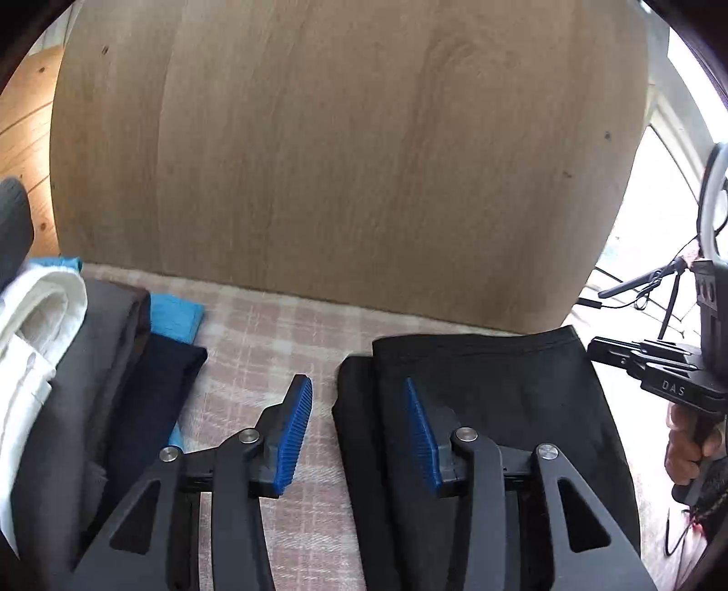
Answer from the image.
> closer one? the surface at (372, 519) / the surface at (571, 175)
Comparing how far the surface at (372, 519) and the surface at (571, 175) are from the camera, the nearer is the surface at (372, 519).
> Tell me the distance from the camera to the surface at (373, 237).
In this image, the depth of the surface at (373, 237) is roughly 0.198 m.
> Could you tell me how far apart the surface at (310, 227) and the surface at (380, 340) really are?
As the crow flies, the surface at (310, 227) to the surface at (380, 340) is 0.093 m.
